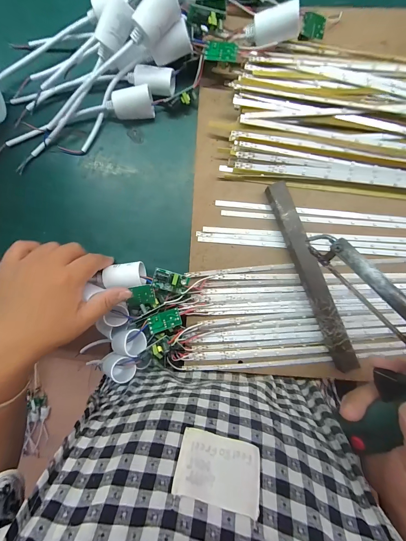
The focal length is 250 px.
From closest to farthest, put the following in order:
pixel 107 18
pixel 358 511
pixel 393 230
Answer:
pixel 358 511
pixel 107 18
pixel 393 230

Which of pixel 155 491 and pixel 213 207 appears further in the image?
pixel 213 207

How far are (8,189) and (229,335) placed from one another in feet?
1.06

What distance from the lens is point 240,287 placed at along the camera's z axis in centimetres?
29.0

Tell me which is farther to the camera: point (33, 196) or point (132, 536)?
point (33, 196)

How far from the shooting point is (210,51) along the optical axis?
0.872 feet

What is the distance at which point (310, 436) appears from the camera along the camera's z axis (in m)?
0.21

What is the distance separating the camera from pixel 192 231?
0.957ft

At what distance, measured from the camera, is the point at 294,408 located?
0.826 feet

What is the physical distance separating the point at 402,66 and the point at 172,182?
10.76 inches

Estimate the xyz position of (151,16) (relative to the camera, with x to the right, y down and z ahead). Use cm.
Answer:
(-5.0, -24.5, 23.2)

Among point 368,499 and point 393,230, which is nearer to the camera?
point 368,499

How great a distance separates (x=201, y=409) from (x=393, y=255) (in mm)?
269

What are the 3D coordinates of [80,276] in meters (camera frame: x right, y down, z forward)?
(-0.117, 0.005, 0.229)

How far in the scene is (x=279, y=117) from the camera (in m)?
0.27

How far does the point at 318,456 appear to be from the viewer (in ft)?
0.64

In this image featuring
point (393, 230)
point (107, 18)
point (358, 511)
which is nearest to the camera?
point (358, 511)

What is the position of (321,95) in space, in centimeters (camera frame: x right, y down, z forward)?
(12.2, -18.4, 26.1)

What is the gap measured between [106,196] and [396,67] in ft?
1.14

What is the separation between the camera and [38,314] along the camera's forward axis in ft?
0.69

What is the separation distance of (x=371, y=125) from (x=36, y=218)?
39.4 cm

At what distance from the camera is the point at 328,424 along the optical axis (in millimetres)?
239

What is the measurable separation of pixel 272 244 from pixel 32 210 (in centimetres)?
29.4
